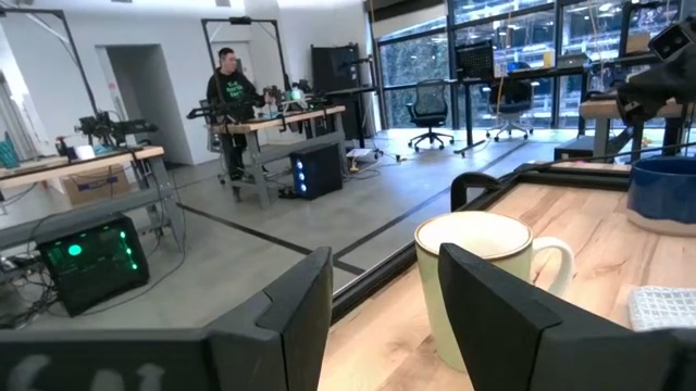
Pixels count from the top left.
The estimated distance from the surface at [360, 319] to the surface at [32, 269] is 255 cm.
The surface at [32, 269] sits 206 cm from the camera.
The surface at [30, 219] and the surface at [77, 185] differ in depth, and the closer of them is the surface at [30, 219].
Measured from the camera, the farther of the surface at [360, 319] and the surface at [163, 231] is the surface at [163, 231].
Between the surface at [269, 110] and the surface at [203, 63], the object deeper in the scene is the surface at [203, 63].
